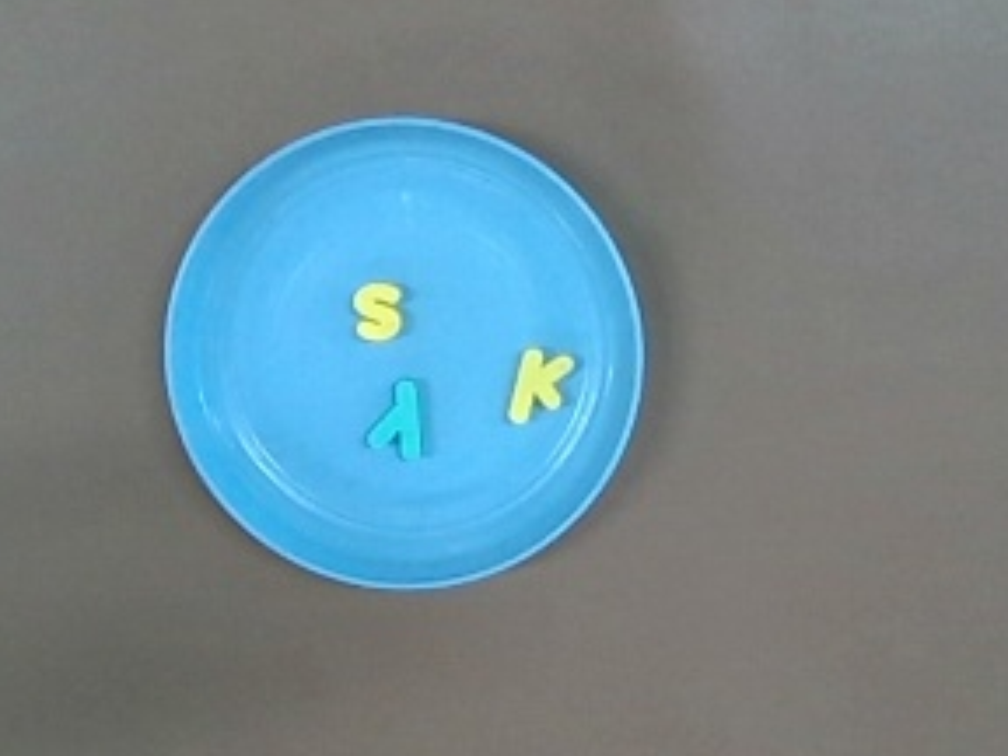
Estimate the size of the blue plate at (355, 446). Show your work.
True size ≈ 19.8 cm
Edge pixels: (166, 355), (642, 355)
Size in pixels = 642 − 166 = 476 px
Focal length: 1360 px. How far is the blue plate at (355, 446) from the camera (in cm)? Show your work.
Depth = focal length × true size / size in pixels = 1360 × 19.8 / 476 = 56.6 cm
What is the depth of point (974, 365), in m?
0.592
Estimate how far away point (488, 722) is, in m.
0.608
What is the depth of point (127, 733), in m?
0.605
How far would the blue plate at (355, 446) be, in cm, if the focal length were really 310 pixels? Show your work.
Depth = focal length × true size / size in pixels = 310 × 19.8 / 476 = 12.9 cm
